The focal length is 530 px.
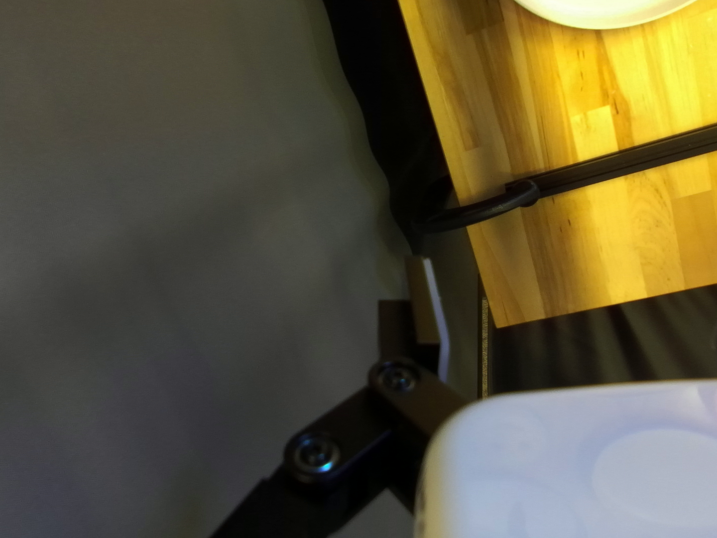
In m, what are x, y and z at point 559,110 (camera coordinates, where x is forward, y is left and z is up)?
(0.453, -0.170, 0.134)

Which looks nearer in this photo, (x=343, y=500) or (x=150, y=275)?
(x=343, y=500)

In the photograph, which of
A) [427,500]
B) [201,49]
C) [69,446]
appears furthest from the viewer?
[201,49]

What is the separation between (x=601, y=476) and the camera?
0.220ft

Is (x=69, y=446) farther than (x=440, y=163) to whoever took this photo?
No

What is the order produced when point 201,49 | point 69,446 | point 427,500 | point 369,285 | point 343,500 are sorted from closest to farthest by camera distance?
point 427,500
point 343,500
point 69,446
point 201,49
point 369,285

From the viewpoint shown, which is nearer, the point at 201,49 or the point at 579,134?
the point at 201,49

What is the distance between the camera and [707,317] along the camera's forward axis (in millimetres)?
490

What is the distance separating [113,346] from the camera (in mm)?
251

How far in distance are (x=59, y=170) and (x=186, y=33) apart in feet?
0.450

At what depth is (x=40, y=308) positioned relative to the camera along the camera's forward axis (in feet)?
0.744

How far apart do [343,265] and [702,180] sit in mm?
323

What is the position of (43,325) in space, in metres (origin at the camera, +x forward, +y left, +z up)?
(0.226, 0.133, -0.024)

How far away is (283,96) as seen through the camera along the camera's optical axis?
0.407 meters

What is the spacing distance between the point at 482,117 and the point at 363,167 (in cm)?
11.2

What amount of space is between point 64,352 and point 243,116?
0.199 m

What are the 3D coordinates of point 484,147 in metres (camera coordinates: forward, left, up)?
(0.474, -0.112, 0.108)

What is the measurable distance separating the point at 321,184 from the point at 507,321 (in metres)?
0.248

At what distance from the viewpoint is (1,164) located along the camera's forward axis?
0.226m

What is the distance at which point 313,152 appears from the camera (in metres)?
0.426

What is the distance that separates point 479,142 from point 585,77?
0.319ft

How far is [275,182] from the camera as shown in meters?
0.379

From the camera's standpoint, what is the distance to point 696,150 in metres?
0.449
